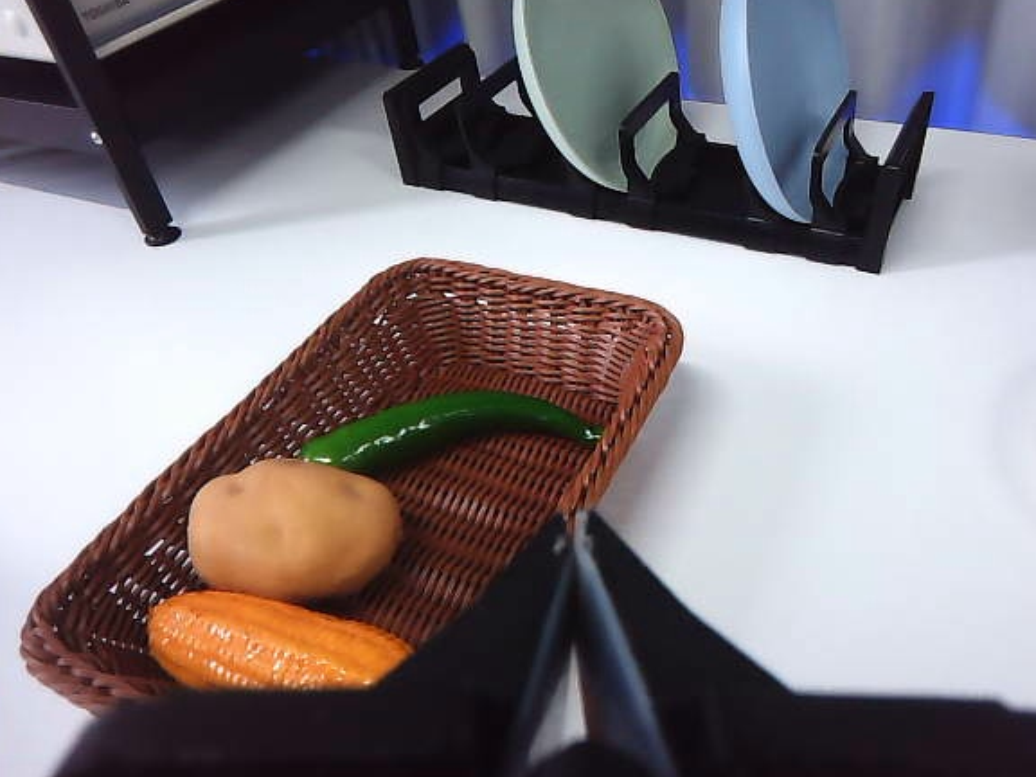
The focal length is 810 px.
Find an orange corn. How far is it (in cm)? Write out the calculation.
Location: (214, 639)
Edge pixels: (150, 639), (398, 639)
Apparent span = 398 - 150 = 248 px
Physical span ≈ 10.3 cm
Depth = focal length × physical span / apparent span = 810 × 10.3 / 248 = 33.6 cm
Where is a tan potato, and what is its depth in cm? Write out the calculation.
Location: (286, 531)
Edge pixels: (191, 512), (395, 549)
Apparent span = √((395 - 191)² + (549 - 512)²) = 207 px
Physical span ≈ 8.8 cm
Depth = focal length × physical span / apparent span = 810 × 8.8 / 207 = 34.4 cm
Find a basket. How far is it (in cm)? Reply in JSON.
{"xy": [436, 326], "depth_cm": 50.2}
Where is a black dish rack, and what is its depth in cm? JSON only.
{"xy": [472, 146], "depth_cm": 68.3}
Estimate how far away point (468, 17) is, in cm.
85.2
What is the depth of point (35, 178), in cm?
78.3
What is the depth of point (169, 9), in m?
0.631
